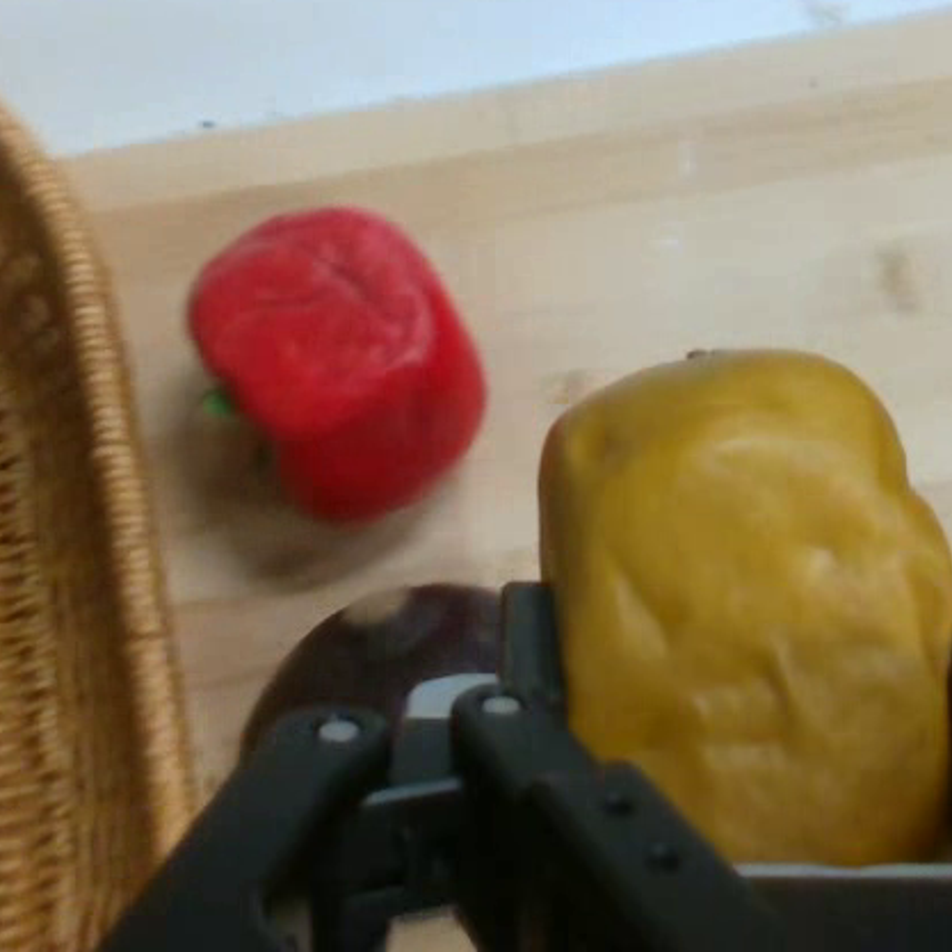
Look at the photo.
Operator: A mislabeled point sits on the onion although it was supposed to mark the yellow pepper at 752,599. Is the mistake an offset to the right or left?
Robot: left
Operator: Which way in the image should the yellow pepper at 752,599 be dragged so it ends up nearer the red pepper at 336,357, left or right?
Robot: left
